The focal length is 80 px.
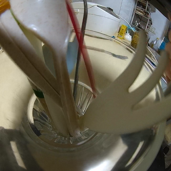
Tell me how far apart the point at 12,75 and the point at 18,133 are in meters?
0.15

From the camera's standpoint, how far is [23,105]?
11.0cm

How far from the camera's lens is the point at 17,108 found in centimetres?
10.3

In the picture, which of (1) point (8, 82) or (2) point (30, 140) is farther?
(1) point (8, 82)

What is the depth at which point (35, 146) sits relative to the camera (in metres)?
0.07

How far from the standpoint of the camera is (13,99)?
0.11 meters

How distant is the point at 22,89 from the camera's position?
5.03 inches

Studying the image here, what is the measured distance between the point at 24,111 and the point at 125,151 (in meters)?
0.19

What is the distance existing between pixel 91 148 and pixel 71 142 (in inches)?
1.19

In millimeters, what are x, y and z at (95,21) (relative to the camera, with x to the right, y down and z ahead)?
(54, -308, 299)

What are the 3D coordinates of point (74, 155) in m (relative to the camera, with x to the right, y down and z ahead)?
(-0.013, 0.096, 0.080)

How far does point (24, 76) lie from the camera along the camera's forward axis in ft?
0.49

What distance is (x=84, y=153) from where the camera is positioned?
82 mm

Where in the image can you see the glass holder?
(62, 140)

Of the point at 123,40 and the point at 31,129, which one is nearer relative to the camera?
the point at 31,129

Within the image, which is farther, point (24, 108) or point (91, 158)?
point (24, 108)

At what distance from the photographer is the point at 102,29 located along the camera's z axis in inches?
13.05

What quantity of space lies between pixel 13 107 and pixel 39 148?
0.295 ft
